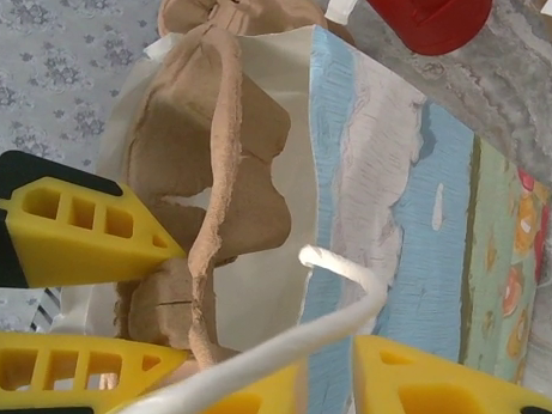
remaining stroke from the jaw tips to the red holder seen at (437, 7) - 31.3 centimetres
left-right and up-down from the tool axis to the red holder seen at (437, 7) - Right by 8.8 centimetres / up by 4.1 centimetres
